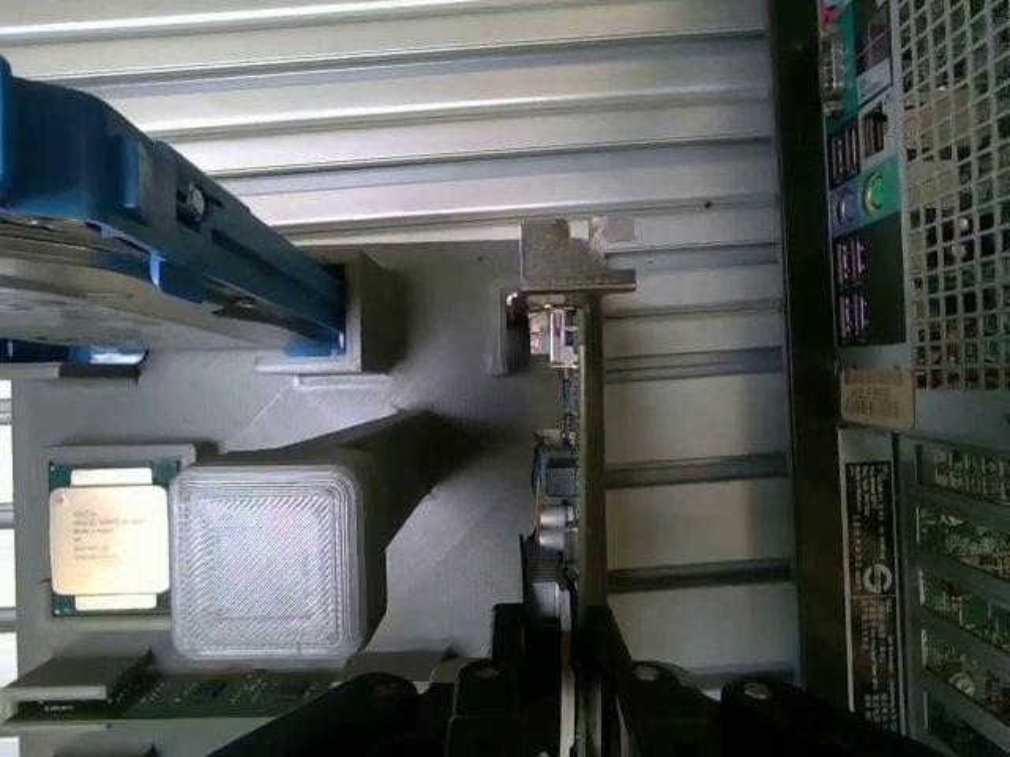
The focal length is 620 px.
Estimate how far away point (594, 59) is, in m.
0.23
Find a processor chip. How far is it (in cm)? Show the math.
Position in the image: (106, 529)
Endpoints: (107, 485), (111, 596)
Apparent span = sqrt((111 - 107)**2 + (596 - 485)**2) = 111 px
True span ~ 3.8 cm
Distance from the camera = focal length * true span / apparent span = 620 * 3.8 / 111 = 21.2 cm
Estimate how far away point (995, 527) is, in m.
0.17
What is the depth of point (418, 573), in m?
0.22
